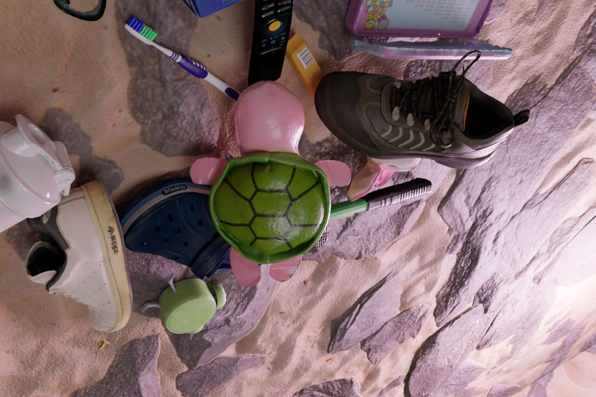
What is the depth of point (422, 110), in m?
0.560
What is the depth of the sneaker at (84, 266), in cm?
63.1
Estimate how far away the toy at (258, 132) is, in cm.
62.4
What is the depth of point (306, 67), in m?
0.631
